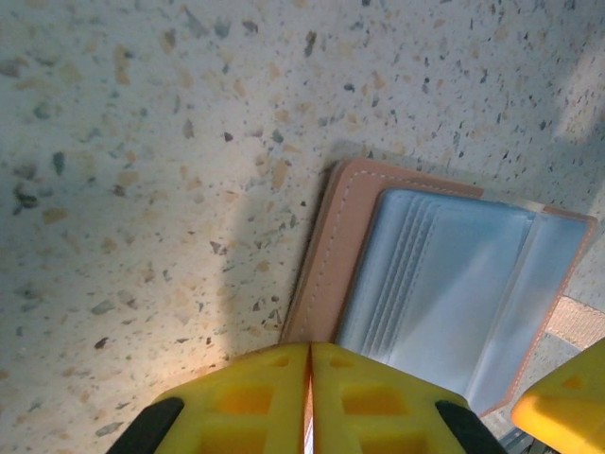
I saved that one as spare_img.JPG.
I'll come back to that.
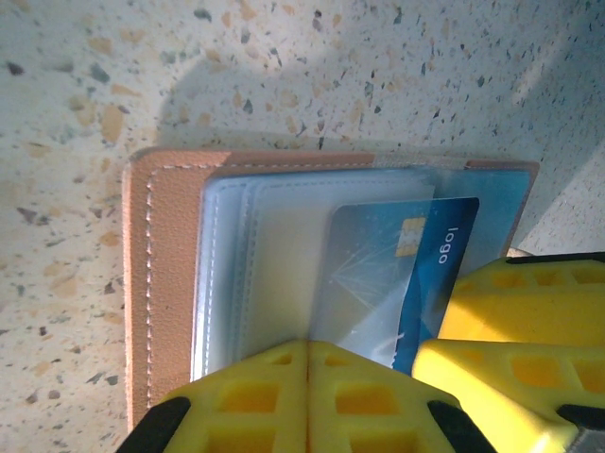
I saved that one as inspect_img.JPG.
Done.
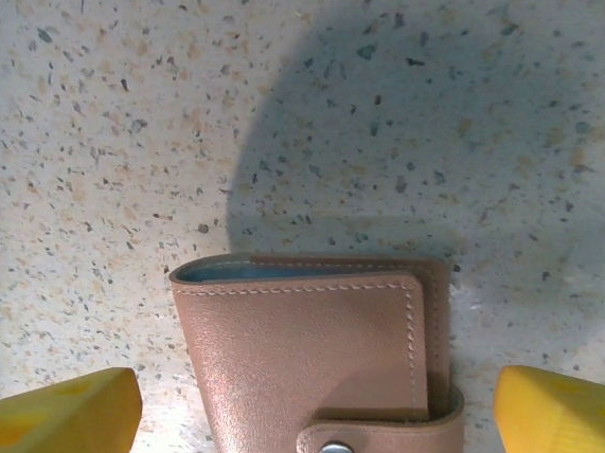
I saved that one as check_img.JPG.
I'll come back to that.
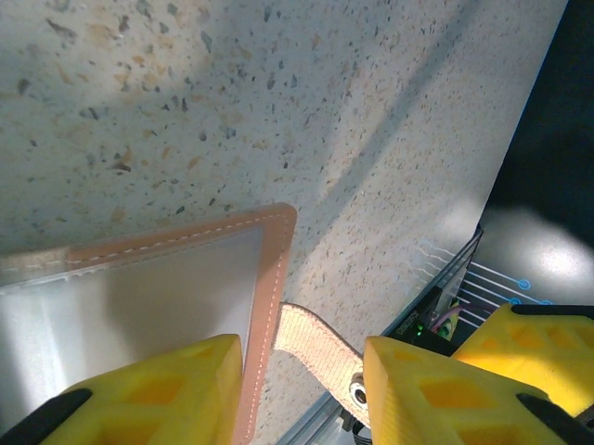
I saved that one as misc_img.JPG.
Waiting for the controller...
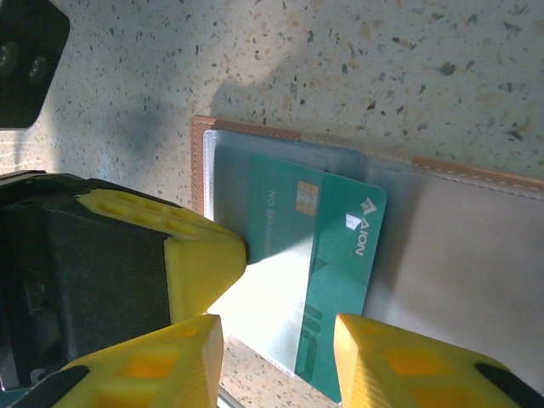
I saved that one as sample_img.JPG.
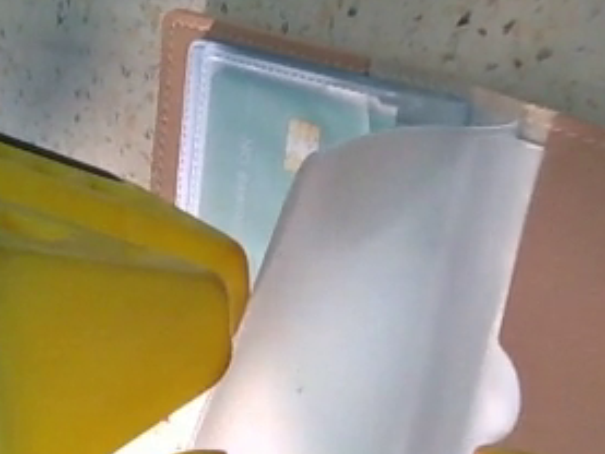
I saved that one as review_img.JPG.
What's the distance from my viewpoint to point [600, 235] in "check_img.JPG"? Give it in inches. 3.9 inches
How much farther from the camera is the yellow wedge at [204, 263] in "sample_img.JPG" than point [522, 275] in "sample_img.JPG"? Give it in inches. 1.2 inches
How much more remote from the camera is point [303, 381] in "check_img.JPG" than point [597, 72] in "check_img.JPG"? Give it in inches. 1.0 inches
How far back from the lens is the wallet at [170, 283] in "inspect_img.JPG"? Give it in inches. 2.8 inches
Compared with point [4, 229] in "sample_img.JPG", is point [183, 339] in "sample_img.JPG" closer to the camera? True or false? True
